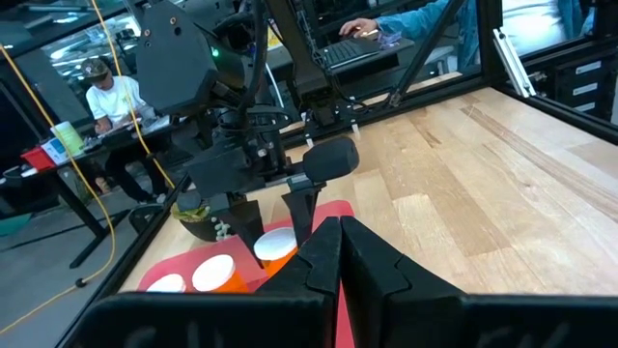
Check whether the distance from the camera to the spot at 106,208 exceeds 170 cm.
Yes.

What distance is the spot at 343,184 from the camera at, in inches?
20.3 in.

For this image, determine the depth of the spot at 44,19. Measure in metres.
3.176 m.

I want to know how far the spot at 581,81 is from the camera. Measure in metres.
0.639 m.

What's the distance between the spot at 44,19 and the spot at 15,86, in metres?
0.913 m.

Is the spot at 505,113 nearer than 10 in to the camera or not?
No.

